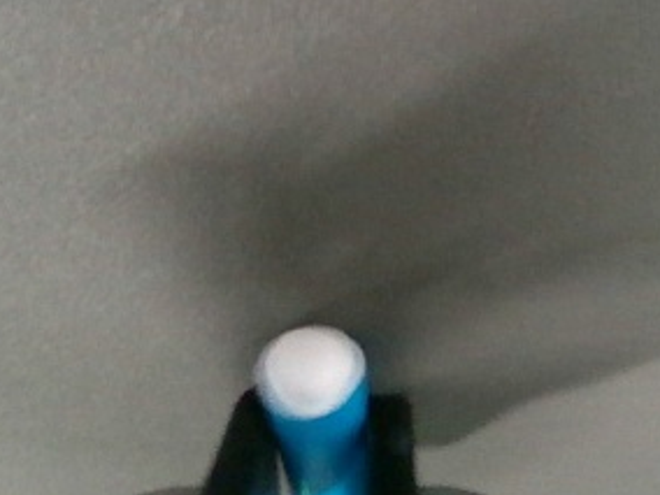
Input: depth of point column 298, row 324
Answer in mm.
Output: Around 146 mm
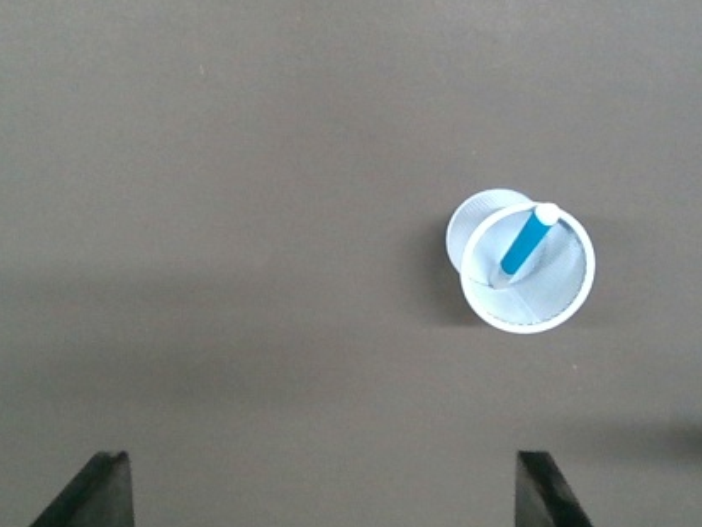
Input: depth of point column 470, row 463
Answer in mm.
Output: Around 585 mm
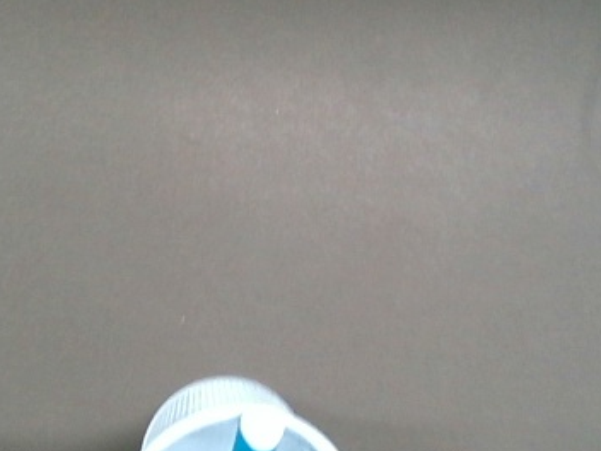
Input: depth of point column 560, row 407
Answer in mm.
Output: Around 357 mm
